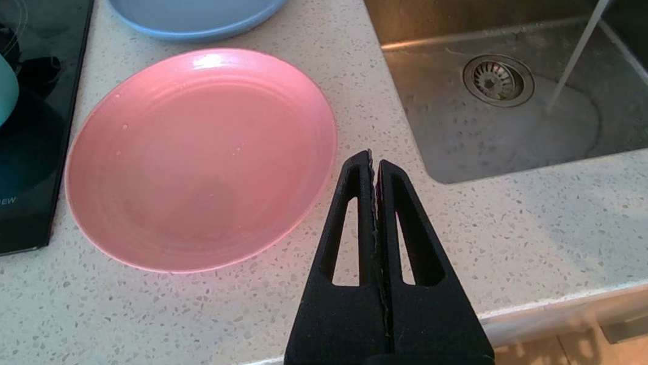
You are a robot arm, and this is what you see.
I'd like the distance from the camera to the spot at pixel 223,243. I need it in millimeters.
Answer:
280 mm
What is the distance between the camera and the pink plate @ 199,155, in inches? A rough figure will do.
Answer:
13 in
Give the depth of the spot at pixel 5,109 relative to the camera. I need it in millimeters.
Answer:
326 mm
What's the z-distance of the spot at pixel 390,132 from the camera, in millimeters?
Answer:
334 mm
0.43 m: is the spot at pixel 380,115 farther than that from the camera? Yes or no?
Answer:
No
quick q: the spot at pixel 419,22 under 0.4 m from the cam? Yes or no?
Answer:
No
